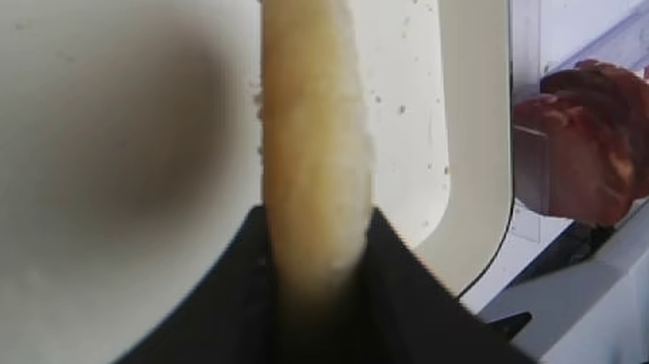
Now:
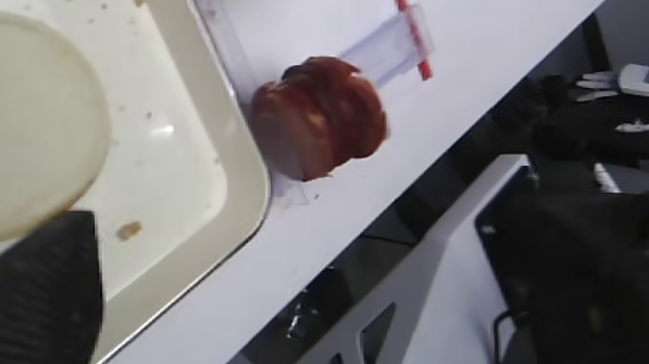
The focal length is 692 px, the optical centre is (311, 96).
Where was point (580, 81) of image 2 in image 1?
out of view
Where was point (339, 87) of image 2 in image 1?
[639, 118]
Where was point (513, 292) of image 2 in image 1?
out of view
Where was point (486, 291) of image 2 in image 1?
[637, 325]
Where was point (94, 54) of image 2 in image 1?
[370, 26]
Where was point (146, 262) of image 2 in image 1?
hidden
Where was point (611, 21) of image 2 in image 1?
out of view
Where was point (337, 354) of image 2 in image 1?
hidden
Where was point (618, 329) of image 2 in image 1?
on the gripper
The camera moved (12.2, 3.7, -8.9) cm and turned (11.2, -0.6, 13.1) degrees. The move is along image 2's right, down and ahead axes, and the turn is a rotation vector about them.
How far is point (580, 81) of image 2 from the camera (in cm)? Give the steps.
Same point in image 1: out of view, so can't triangulate
Estimated depth ~ 134.8 cm
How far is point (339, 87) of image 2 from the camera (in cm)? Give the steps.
Same point in image 1: (639, 118)
Lens distortion: small
With the camera's turn undone = (639, 118) rotated by (-11.2, 0.6, -13.1) degrees = (665, 177)
Shift in x = 665 - 339 = 326 px
Pixels from centre = 665 - 311 = 354 px
Depth = (focal length * move right - pixels from centre * move ahead) / shift = (692 * 12.2 - 354 * (-8.9)) / 326 = (8442.4 - (-3150.6)) / 326 = 11593 / 326 = 35.6 cm
